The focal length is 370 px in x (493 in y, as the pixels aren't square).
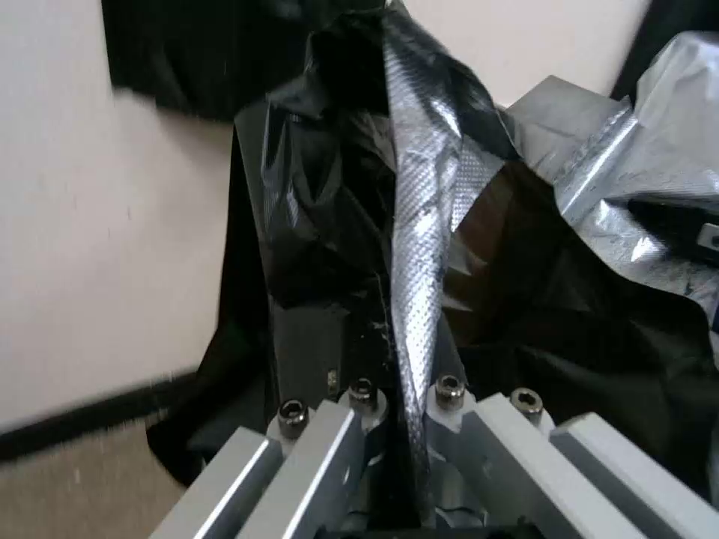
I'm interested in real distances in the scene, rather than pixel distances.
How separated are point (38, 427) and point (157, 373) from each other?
15.8 cm

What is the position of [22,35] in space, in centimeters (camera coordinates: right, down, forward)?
(-30.6, -16.2, 33.1)

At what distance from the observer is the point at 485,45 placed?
42.7 centimetres

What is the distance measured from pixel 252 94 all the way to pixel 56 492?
51.8 centimetres

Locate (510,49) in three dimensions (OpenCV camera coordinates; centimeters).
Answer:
(18.8, -20.8, 44.8)

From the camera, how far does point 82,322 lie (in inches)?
18.94

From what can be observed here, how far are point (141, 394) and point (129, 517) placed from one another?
13.4cm

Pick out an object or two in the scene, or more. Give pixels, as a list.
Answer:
- trash bag (419, 248)

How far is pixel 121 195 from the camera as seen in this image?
1.419 feet

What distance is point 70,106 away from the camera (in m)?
0.370

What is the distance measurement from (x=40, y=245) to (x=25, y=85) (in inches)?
5.50

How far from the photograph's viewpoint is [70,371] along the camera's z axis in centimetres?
50.5

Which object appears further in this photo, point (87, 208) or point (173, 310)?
point (173, 310)

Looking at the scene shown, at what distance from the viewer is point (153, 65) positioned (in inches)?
14.55

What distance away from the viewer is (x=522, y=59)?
466 mm

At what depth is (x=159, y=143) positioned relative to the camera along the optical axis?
1.395ft

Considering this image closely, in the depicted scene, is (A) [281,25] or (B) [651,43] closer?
(A) [281,25]

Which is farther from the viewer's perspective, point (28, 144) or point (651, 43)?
point (651, 43)
